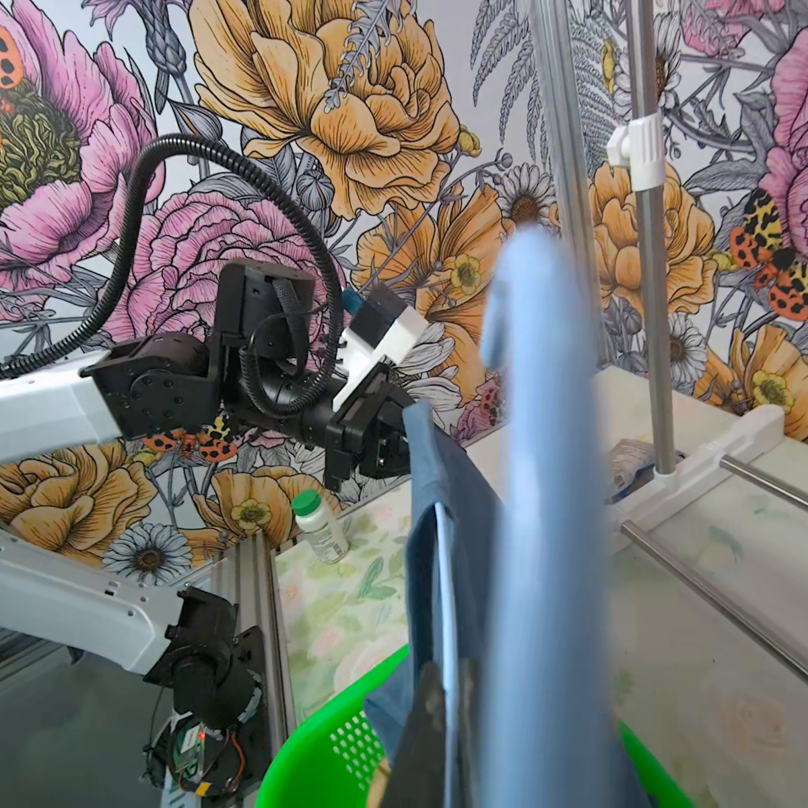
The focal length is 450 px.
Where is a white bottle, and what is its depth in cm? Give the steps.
Pixel: (316, 520)
Edges: (300, 494), (340, 558)
Size in the image = √((340 - 300)² + (558 - 494)²) = 75 px
Actual size ≈ 10.9 cm
Distance from the camera = focal length × actual size / size in the image = 450 × 10.9 / 75 = 65.4 cm
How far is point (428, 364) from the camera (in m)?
0.803
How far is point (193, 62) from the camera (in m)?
0.526
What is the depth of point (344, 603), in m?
0.605
